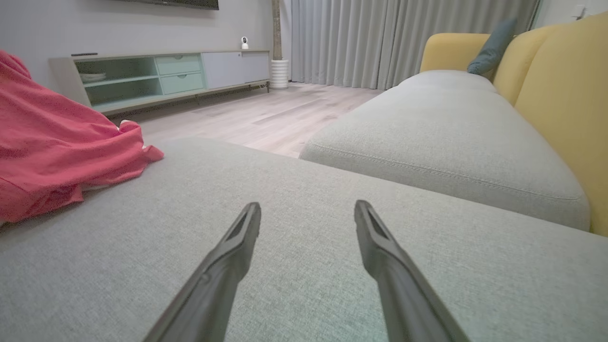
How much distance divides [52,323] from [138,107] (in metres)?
2.43

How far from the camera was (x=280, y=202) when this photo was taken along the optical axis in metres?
0.25

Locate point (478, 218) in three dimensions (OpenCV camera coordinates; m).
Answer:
(0.178, 0.029, 0.237)

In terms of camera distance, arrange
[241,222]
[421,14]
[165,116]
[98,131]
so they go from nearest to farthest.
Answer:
[241,222] < [98,131] < [165,116] < [421,14]

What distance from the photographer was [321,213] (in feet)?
0.76

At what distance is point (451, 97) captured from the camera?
0.85 metres

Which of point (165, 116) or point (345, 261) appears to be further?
point (165, 116)

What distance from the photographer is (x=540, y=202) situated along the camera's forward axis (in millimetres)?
365

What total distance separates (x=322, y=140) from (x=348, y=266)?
0.41m

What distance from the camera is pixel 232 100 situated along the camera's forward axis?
2600mm

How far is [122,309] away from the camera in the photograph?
14.7 cm

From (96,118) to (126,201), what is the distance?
0.509 ft

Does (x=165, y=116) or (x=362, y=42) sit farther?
(x=362, y=42)

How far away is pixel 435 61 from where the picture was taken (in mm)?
2185

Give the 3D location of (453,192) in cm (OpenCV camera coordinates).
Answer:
(26.4, 0.4, 41.2)

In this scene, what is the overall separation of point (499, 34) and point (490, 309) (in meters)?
2.33

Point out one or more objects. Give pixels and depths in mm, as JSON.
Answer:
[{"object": "low cabinet", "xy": [166, 76], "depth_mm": 1933}, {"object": "garment", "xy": [57, 143], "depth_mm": 258}, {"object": "sofa", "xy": [451, 143], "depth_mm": 468}]

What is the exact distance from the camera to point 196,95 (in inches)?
91.89
